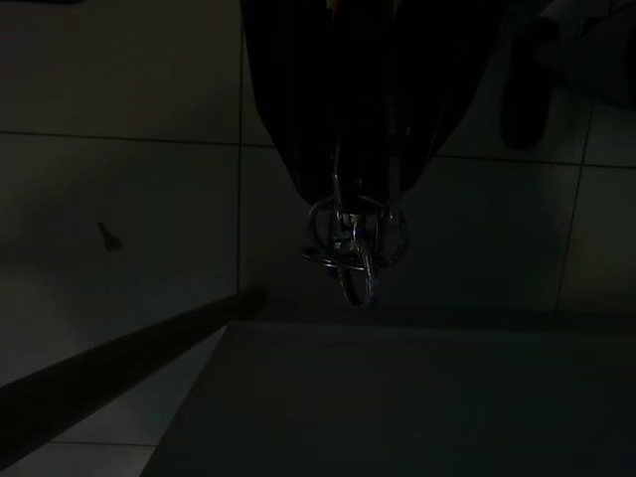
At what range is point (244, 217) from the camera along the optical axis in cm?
69.4

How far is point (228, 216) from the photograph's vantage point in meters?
0.695

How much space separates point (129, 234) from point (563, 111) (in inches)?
30.41

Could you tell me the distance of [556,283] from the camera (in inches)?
27.66

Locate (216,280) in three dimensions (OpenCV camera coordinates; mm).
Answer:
(-185, 66, 716)

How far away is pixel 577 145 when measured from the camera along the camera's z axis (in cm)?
65.3

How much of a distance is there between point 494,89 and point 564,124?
134mm

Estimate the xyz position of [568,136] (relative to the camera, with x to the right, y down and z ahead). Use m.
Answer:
(0.419, -0.180, 0.649)

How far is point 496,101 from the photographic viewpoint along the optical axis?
2.085ft

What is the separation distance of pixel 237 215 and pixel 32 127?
15.33 inches

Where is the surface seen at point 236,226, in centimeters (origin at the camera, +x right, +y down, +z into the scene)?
(-14.5, -3.3, 69.8)

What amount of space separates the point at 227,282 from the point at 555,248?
589mm

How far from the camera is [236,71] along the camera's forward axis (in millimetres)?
650

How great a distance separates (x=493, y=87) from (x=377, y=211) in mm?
665

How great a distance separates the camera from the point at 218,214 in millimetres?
695

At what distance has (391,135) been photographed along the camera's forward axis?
0.072 m

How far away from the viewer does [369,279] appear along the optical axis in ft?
0.315

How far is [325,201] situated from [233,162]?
2.072ft
